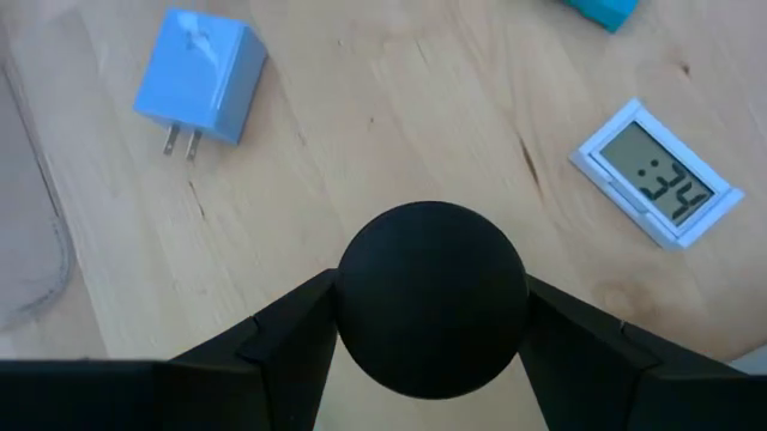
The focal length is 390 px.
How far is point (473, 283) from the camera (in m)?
0.087
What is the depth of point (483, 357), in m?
0.085
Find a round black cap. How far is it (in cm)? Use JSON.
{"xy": [433, 280], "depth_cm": 8.7}
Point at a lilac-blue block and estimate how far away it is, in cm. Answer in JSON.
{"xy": [209, 54], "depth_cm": 18.6}
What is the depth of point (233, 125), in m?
0.195
